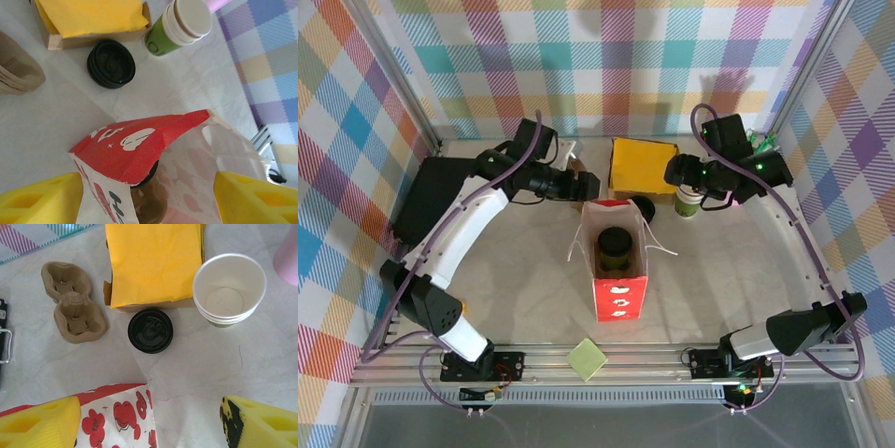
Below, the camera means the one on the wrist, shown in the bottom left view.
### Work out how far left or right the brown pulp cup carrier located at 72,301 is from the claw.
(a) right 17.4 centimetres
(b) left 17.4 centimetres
b

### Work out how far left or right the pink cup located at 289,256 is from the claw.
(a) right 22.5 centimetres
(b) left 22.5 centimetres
a

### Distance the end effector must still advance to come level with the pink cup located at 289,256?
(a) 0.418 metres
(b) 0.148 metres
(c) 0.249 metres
c

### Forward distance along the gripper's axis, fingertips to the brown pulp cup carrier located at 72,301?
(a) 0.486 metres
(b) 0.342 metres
b

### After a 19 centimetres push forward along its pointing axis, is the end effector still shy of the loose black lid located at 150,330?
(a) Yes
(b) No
a

